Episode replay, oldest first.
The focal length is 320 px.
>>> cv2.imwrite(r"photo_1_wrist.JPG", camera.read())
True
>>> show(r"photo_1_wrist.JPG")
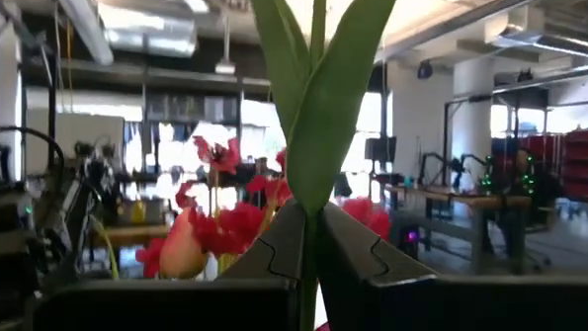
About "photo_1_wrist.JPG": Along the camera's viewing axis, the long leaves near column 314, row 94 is 0.1 metres out.
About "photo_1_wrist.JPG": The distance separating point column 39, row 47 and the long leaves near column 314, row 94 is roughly 2.5 metres.
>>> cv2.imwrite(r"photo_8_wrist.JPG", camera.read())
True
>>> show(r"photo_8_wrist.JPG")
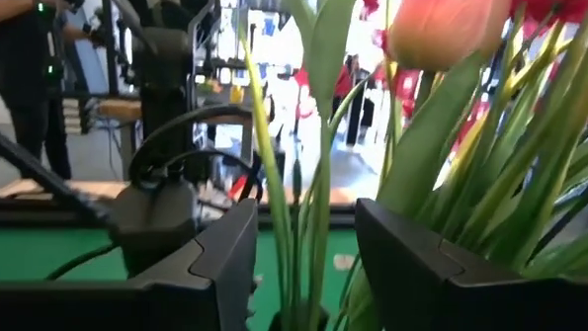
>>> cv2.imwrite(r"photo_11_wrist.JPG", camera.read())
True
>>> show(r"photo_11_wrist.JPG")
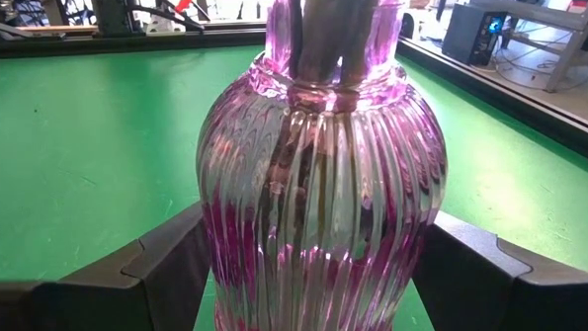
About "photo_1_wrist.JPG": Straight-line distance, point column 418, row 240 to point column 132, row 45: 4.3 metres.
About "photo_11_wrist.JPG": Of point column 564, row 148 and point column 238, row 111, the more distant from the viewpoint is point column 564, row 148.
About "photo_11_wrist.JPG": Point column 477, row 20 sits 2.9 metres from the camera.
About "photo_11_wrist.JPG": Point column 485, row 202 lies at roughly 0.2 metres from the camera.
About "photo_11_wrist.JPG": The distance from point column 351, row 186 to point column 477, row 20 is 3.6 metres.
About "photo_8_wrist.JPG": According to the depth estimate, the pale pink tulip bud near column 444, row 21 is 0.1 metres from the camera.
